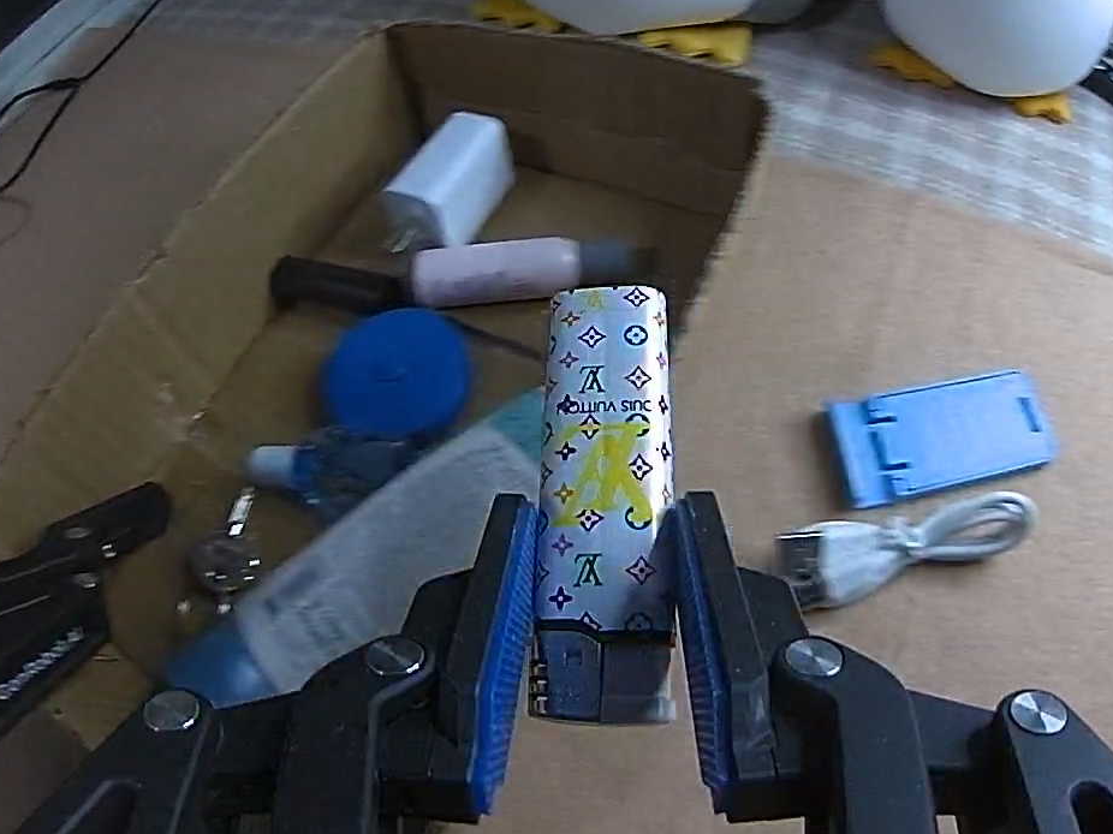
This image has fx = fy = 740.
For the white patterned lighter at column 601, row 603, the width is 0.8 inches.
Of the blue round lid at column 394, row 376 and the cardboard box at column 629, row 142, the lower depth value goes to the blue round lid.
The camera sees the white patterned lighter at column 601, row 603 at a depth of 4.2 inches.
